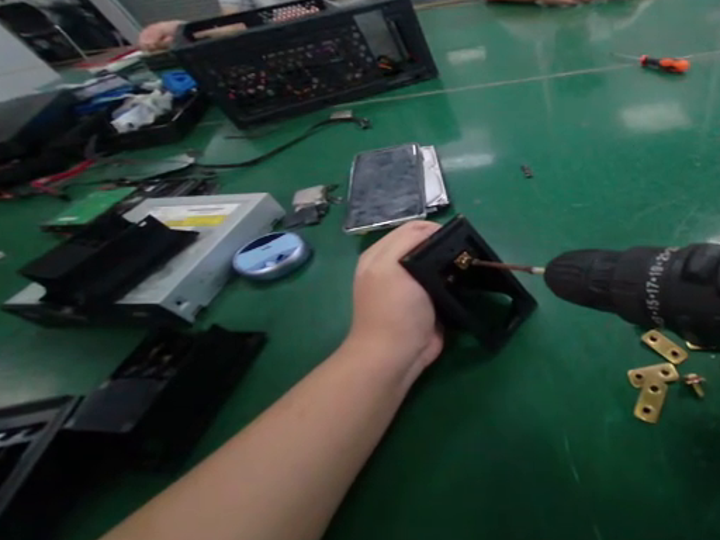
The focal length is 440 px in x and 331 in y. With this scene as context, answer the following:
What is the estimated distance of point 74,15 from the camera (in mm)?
6296

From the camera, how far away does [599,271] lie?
174 millimetres

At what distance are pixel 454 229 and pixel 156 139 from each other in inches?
28.84

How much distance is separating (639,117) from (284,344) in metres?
0.494

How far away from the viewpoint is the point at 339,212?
0.504m

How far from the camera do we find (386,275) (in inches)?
10.56

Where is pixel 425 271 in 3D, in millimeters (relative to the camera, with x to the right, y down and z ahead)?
(38, 3, 273)

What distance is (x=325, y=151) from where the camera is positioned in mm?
679

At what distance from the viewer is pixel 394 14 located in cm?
62.2

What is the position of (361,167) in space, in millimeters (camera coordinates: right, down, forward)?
(-2, -151, 505)

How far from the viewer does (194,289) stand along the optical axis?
44.8 cm

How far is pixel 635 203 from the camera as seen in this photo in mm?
343

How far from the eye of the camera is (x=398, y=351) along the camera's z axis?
0.889 feet

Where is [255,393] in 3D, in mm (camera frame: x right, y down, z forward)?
(-64, 108, 379)
